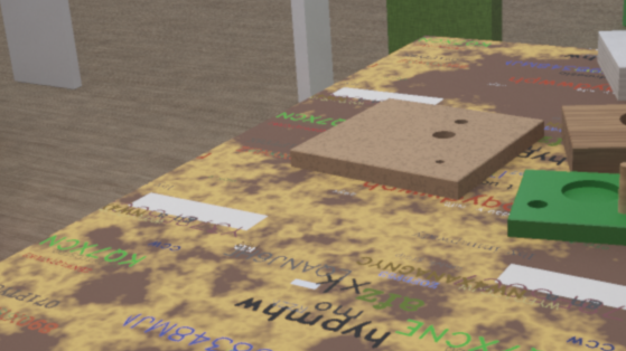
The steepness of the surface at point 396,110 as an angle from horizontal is 0 deg.
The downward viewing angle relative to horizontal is 22 deg.
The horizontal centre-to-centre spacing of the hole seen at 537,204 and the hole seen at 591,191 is 3 centimetres.
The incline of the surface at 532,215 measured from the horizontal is 2 deg.
